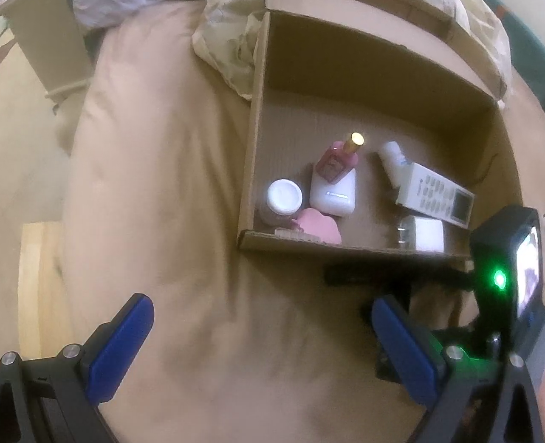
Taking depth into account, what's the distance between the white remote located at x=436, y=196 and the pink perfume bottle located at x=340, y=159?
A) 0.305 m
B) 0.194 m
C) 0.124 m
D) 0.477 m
C

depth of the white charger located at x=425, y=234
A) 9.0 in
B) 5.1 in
A

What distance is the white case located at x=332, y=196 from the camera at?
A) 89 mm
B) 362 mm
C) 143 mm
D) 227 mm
D

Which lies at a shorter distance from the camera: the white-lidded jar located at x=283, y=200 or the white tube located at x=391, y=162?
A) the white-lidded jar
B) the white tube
A

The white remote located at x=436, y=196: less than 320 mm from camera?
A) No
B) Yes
B

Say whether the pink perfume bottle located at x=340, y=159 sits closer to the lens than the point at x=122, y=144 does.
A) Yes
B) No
A

